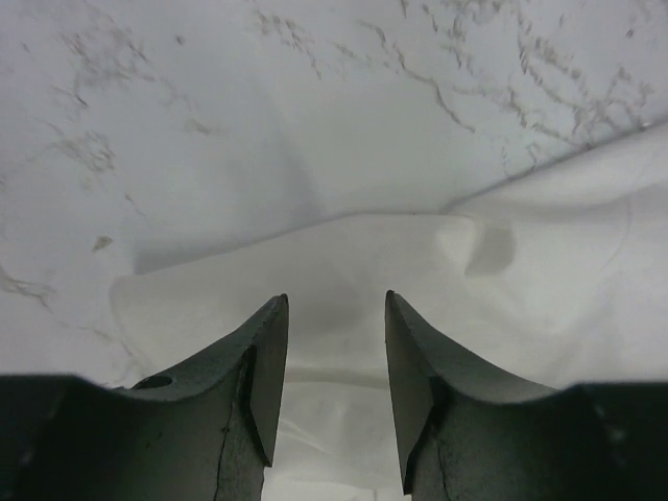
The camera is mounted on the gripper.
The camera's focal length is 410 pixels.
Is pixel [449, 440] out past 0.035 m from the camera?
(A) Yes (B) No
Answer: A
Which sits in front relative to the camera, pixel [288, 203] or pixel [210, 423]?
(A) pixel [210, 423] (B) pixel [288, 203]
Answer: A
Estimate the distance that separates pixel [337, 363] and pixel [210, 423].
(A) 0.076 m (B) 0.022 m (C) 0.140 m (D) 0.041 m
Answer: C
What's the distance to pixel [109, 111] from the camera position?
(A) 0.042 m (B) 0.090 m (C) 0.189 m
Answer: C
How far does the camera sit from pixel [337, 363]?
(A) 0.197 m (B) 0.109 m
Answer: A
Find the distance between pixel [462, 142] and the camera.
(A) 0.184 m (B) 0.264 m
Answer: A
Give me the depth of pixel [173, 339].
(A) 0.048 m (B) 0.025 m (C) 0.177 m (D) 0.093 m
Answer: C
